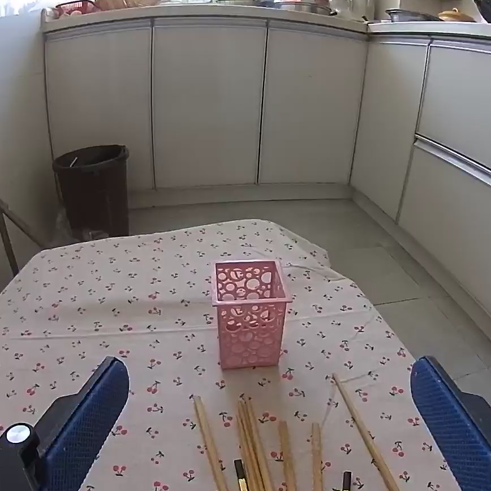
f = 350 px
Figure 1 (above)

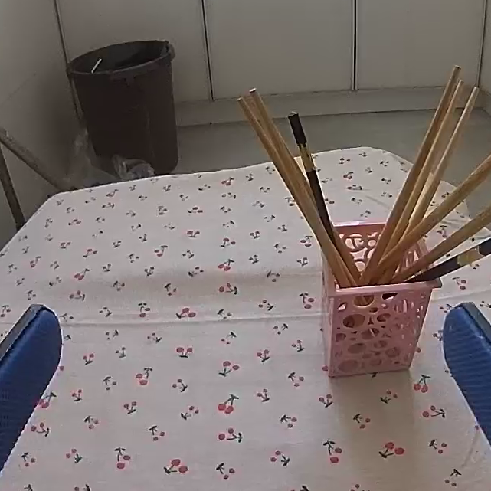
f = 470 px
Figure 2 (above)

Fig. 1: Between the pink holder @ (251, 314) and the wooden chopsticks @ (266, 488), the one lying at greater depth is the pink holder.
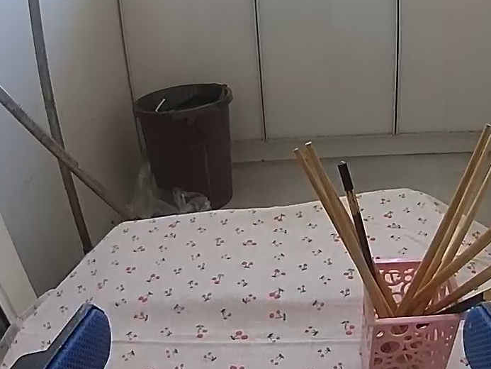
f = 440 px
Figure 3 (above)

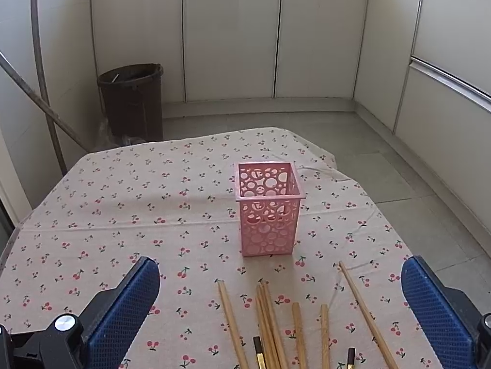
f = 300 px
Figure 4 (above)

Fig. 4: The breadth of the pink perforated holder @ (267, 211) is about 2.8 inches.
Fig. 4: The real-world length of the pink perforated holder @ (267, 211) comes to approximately 4.8 inches.
